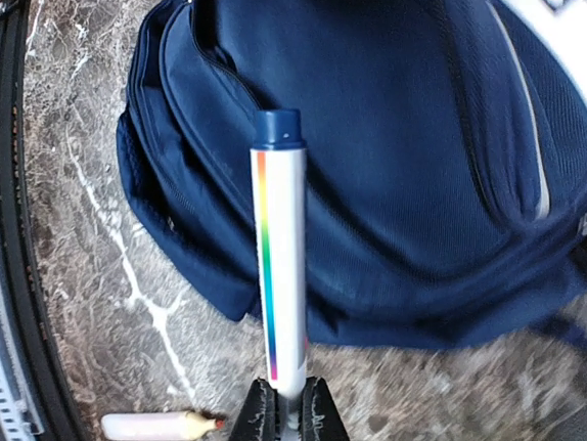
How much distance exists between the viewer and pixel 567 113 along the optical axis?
13.7cm

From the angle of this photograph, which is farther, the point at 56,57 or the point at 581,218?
the point at 56,57

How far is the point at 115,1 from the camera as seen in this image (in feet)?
0.937

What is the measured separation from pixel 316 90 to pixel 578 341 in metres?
0.284

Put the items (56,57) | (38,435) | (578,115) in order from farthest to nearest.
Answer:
(56,57) > (38,435) > (578,115)

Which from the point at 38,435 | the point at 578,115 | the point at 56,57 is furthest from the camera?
the point at 56,57

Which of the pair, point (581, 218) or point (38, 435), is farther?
point (38, 435)

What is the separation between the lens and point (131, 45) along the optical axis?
273 millimetres

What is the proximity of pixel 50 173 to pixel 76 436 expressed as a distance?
240 millimetres

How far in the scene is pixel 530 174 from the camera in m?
0.145

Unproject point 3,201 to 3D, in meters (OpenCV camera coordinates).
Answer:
(-0.288, -0.019, 0.265)

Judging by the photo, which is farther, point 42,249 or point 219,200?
point 42,249

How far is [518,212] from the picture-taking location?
0.148m

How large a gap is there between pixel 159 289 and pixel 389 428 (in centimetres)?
19.9

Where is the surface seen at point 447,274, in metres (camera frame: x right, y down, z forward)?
(0.075, 0.027, 0.159)

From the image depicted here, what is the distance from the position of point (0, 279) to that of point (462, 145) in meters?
0.389

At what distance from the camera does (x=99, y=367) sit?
9.39 inches

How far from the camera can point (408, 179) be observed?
0.162 meters

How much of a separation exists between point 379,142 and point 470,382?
0.190 meters

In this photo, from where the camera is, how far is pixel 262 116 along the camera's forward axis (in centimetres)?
6.3

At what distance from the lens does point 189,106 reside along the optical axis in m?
0.183

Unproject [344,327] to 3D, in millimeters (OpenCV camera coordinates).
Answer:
(25, 53, 168)

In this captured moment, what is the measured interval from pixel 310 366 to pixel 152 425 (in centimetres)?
13.0
